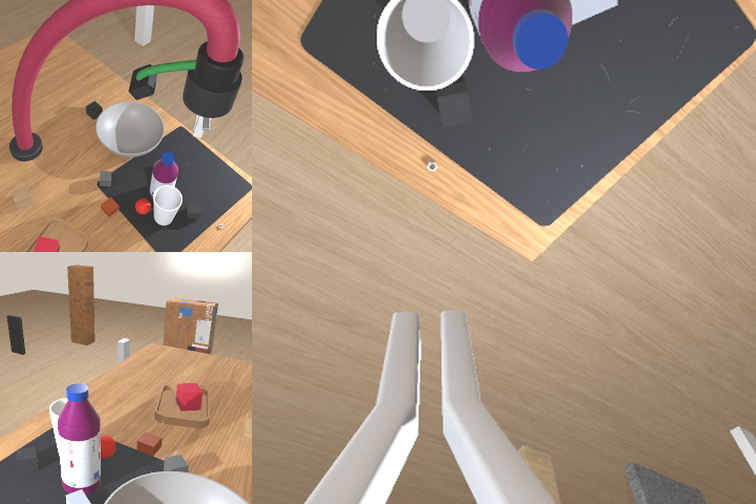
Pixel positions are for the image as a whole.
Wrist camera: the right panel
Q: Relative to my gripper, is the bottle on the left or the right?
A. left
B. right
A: B.
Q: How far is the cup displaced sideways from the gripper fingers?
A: Left by 7 mm
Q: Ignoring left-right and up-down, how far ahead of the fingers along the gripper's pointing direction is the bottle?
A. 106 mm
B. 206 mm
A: B.
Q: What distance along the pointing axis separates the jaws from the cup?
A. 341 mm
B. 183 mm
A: A.
